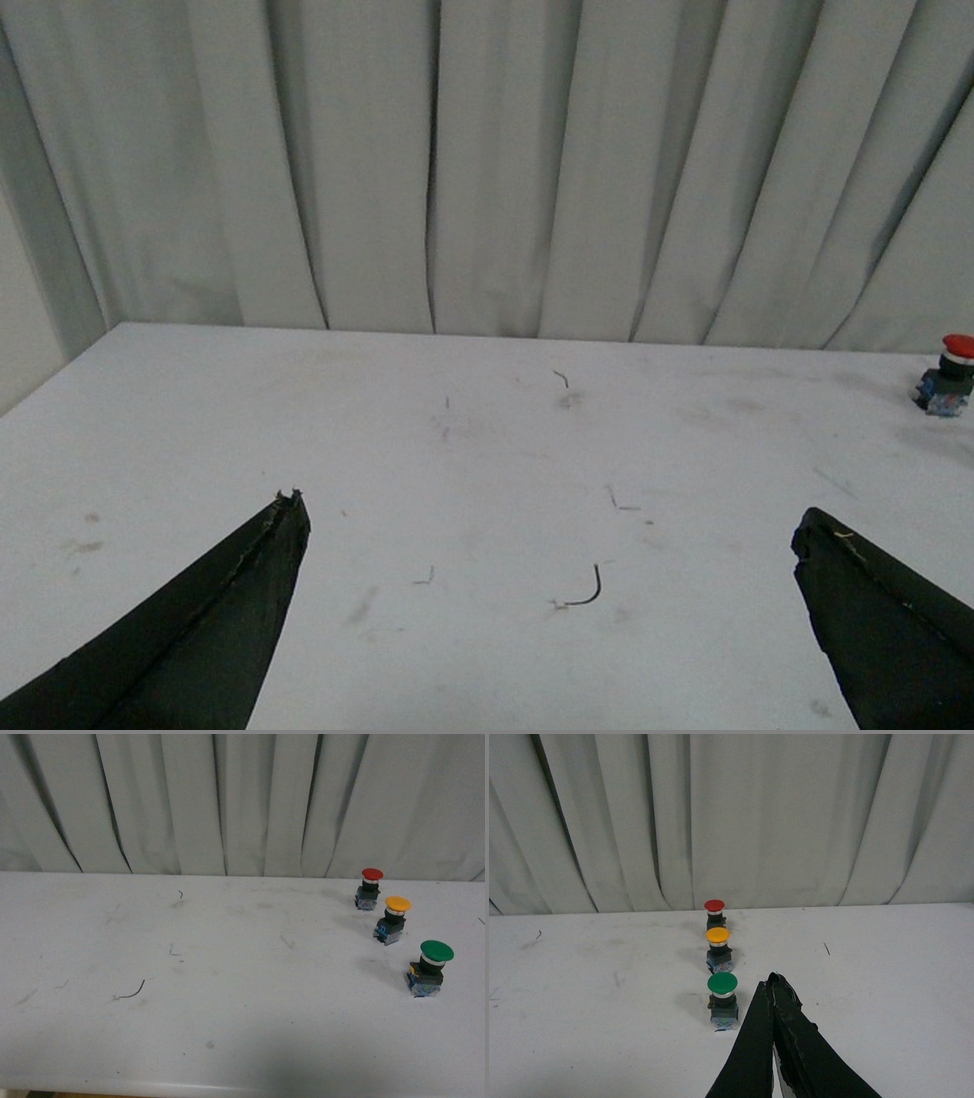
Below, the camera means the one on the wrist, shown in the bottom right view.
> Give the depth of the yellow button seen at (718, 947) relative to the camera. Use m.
0.474 m
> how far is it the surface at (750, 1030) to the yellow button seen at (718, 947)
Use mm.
400 mm
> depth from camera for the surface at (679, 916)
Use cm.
67.4 cm
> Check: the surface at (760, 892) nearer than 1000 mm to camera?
yes
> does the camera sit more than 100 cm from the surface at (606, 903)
no
